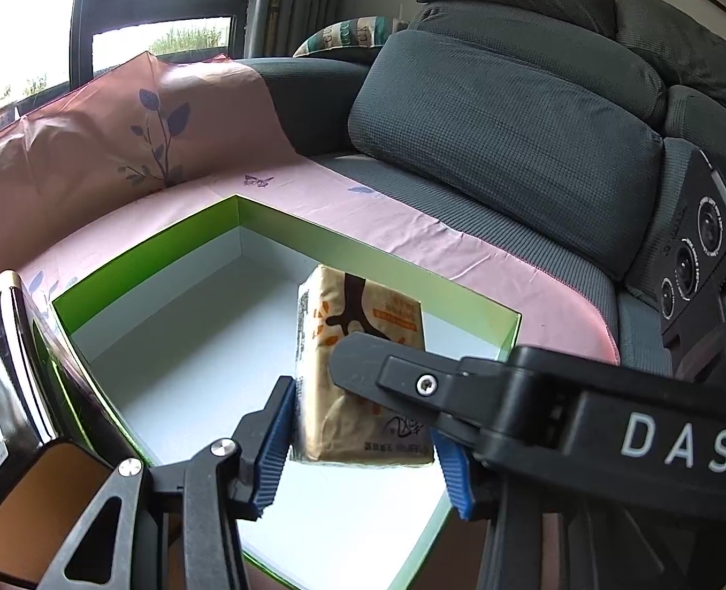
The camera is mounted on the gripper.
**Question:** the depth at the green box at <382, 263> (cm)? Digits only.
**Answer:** 23.7

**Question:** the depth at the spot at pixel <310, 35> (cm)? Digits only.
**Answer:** 93.2

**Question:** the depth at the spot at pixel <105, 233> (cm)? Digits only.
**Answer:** 33.4

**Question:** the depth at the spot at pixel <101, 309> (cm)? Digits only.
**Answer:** 19.7

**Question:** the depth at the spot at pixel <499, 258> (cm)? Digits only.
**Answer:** 42.1

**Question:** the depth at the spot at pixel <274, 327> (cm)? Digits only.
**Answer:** 26.2

